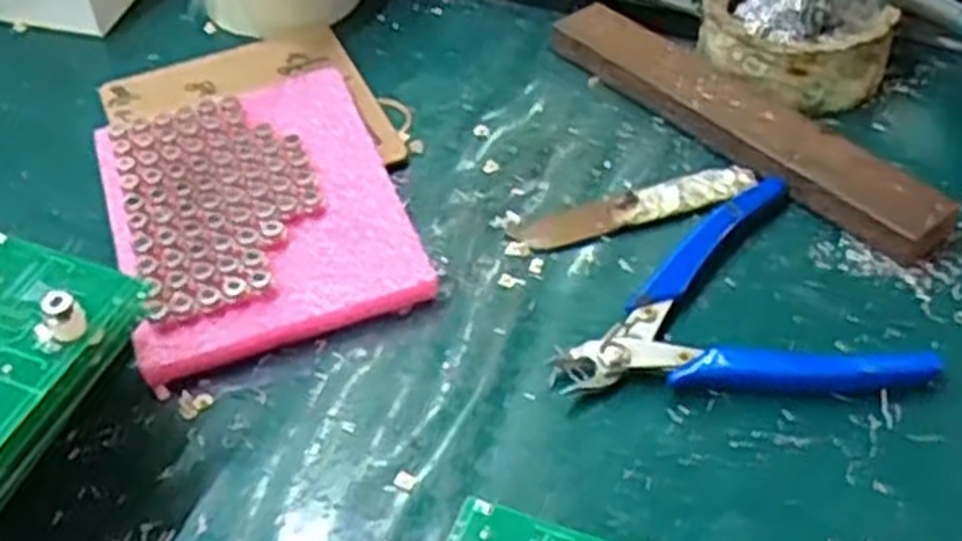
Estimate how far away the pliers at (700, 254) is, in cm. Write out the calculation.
Edges: (552, 364), (944, 364)
True size across the view ≈ 14.4 cm
Size in pixels = 944 - 552 = 392 px
Focal length ≈ 1030 px
Distance = focal length · true size / size in pixels = 1030 · 14.4 / 392 = 37.8 cm
